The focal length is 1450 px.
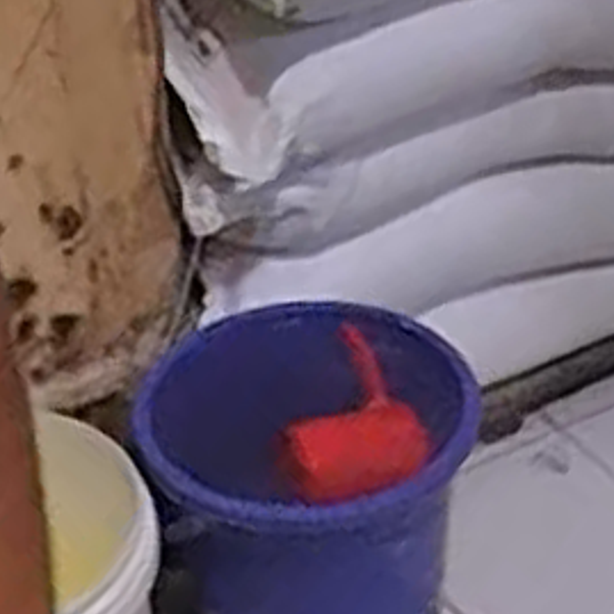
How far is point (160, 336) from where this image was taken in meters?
1.55

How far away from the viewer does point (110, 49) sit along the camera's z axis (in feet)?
4.66

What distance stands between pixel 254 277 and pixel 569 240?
488 mm

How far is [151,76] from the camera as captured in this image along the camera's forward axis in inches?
58.68

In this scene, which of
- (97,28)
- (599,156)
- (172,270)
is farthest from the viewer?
(599,156)

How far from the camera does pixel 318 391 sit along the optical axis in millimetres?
1534

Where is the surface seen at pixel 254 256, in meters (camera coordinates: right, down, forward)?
(-0.060, -0.057, 1.653)

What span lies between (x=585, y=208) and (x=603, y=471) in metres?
0.34

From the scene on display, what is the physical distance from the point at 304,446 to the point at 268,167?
0.28 meters

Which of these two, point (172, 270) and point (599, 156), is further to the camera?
point (599, 156)

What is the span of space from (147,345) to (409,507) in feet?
1.06

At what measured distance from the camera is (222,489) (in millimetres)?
1407

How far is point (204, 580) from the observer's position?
159.4cm

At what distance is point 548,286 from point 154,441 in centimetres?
71.0

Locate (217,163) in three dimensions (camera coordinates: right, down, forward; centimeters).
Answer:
(-9.1, -14.7, 147.9)

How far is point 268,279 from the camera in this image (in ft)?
5.61

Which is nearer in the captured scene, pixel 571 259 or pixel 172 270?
pixel 172 270

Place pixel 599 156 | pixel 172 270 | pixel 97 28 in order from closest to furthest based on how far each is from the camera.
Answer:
1. pixel 97 28
2. pixel 172 270
3. pixel 599 156

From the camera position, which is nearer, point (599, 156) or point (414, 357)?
point (414, 357)

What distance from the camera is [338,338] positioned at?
155.2cm

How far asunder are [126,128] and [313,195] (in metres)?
0.24

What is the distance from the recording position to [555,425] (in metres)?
1.87

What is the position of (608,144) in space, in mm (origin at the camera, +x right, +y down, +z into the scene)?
(383, -205, 1829)
